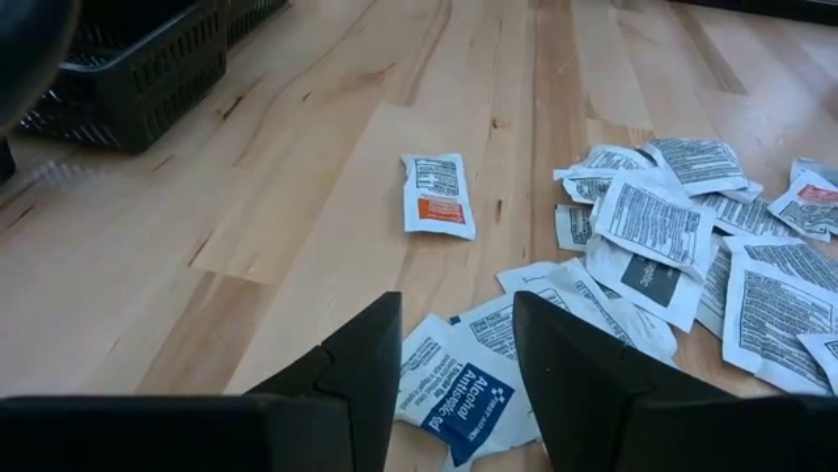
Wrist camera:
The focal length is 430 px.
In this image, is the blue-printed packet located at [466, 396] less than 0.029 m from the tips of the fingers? No
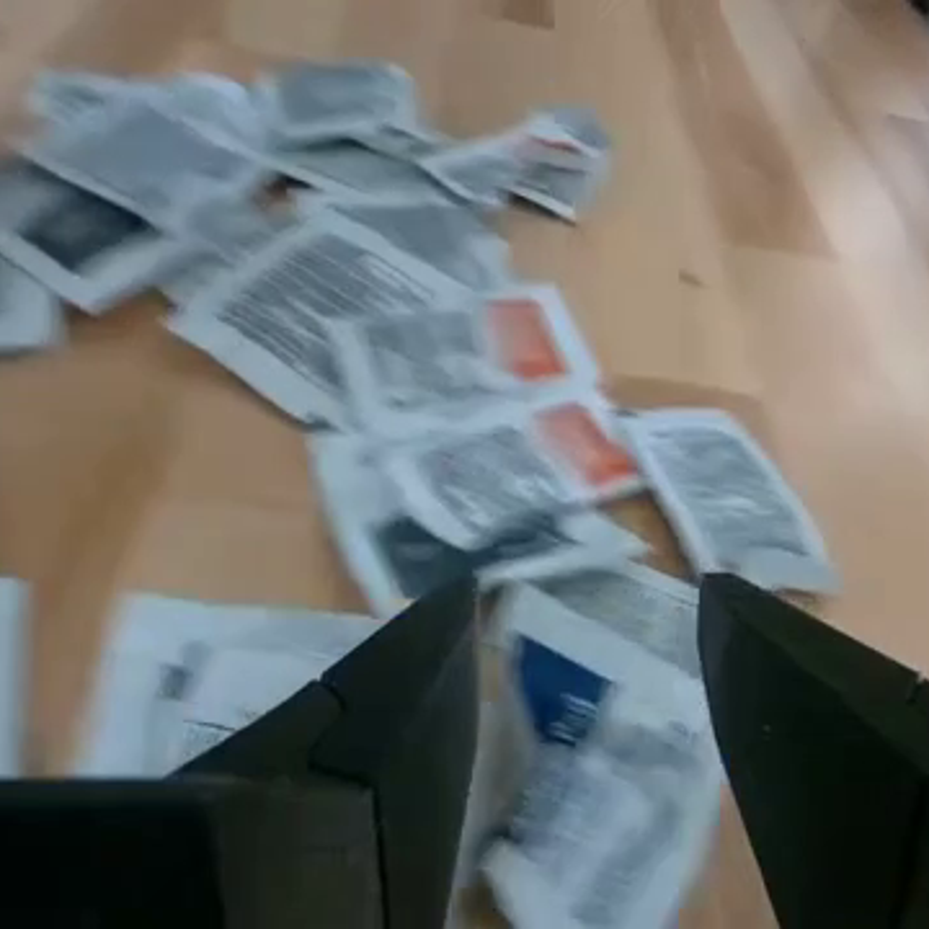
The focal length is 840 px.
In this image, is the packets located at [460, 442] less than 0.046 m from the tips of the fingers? No
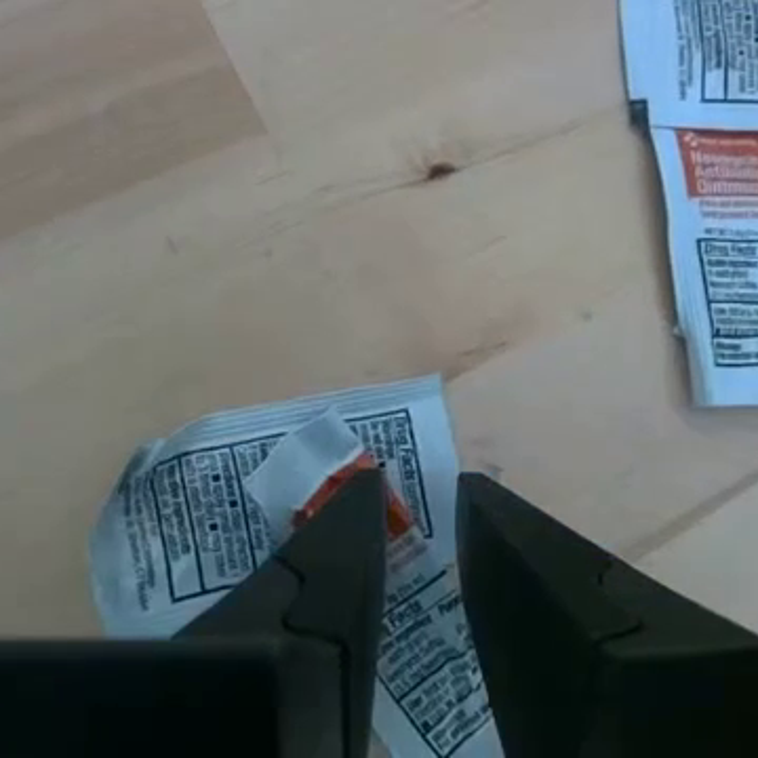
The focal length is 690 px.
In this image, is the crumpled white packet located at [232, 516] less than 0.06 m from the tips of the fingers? Yes
